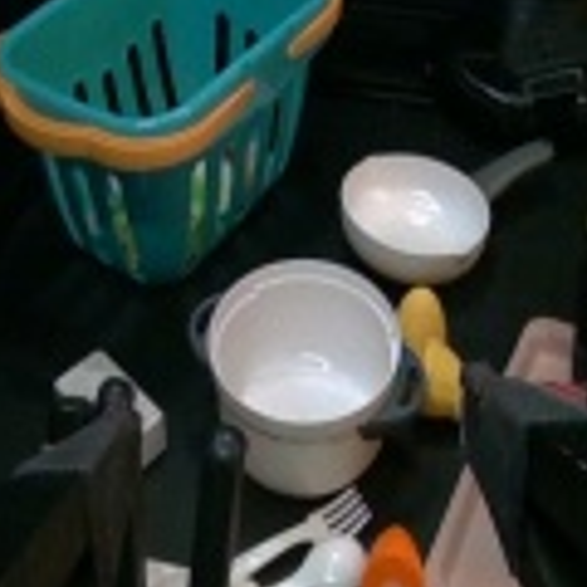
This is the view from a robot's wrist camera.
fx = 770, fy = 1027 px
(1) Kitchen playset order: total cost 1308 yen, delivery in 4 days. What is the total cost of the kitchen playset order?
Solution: 1308 yen
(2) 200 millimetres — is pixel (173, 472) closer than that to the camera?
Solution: No.
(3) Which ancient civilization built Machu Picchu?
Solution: The Inca
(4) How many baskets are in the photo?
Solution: One
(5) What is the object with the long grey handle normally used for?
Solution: Cooking or frying food
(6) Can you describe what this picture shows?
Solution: A teal basket with orange trim, a white toy-like pot and pan, a fork and other small items sit on a dark surface, with dark gripper parts at the bottom edge.
